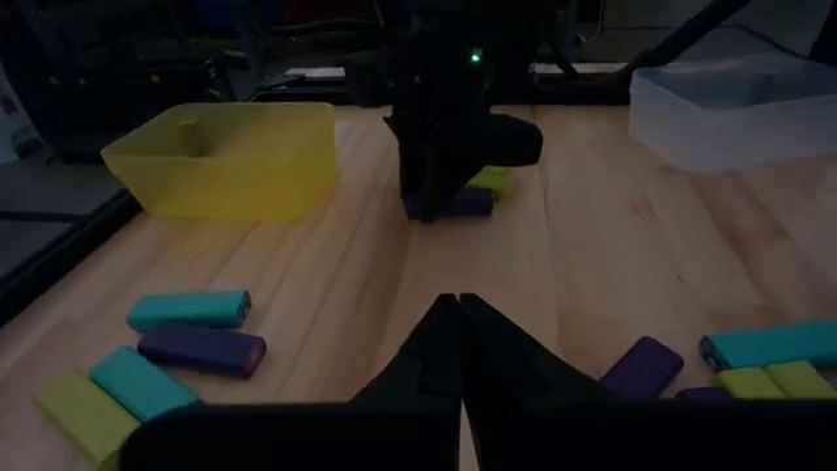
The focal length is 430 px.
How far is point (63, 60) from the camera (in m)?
2.278
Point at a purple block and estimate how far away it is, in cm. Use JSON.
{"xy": [211, 351], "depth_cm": 25.5}
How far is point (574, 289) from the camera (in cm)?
29.4
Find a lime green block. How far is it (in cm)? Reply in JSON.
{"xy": [97, 424], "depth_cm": 22.1}
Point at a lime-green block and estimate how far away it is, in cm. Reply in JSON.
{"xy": [748, 383], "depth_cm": 21.5}
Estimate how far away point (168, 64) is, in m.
2.142
